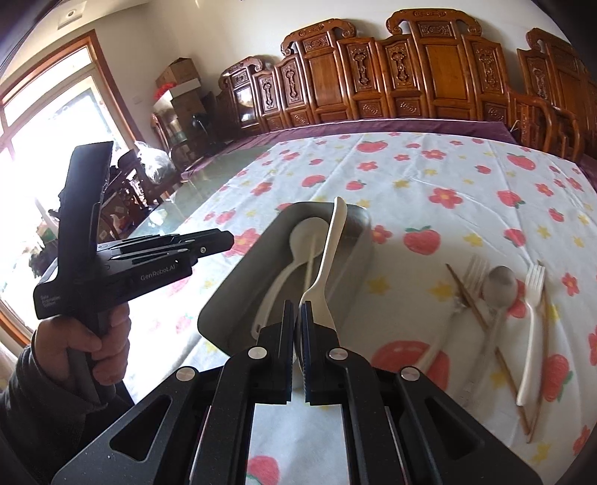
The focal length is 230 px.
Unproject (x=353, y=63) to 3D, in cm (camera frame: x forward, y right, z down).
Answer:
(92.3, 31.3, -103.9)

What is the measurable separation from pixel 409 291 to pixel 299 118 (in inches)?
56.52

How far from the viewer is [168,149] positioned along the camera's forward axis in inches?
60.33

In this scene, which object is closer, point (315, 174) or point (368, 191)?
point (368, 191)

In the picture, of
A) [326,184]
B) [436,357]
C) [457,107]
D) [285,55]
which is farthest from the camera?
[285,55]

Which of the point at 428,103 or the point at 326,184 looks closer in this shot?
the point at 326,184

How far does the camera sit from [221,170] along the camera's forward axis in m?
0.77

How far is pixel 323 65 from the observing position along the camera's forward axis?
101.7 centimetres

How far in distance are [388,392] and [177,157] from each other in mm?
1905

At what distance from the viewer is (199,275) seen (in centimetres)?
35.5

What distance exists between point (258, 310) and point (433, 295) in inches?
7.30

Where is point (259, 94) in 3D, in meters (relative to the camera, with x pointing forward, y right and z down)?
(1.378, -0.278, -1.148)

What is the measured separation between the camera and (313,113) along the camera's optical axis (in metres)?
1.25

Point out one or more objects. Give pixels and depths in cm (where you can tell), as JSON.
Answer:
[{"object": "white spoon", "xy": [328, 257]}, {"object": "metal spoon", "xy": [498, 287]}, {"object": "tabletop", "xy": [428, 179], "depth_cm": 34.0}]

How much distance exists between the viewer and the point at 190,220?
53.5 centimetres

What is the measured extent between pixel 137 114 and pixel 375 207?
2.33m

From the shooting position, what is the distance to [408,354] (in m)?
0.17

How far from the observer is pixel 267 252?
0.952ft
